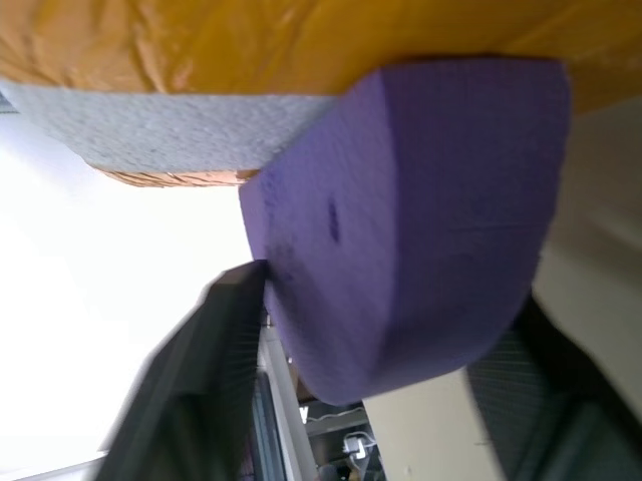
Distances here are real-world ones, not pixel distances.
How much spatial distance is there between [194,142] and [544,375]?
0.237 feet

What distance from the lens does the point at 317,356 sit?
3.39 inches

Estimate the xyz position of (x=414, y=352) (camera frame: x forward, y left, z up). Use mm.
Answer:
(64, -15, -18)

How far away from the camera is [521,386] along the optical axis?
68 mm

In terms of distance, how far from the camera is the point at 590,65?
61mm

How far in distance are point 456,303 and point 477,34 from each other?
0.123 feet

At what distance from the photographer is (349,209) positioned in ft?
0.20

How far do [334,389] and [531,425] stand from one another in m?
0.04

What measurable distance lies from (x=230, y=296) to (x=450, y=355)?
1.77 inches

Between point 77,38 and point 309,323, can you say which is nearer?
point 77,38

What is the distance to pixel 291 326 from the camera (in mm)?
99

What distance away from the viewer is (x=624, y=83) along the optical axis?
0.07 metres

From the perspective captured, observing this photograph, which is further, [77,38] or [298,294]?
[298,294]

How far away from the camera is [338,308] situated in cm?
7.1

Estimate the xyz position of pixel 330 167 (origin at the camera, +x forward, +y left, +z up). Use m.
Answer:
(0.064, -0.002, 0.012)

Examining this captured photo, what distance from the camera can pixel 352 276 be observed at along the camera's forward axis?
64mm

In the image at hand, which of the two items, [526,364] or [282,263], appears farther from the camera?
[282,263]
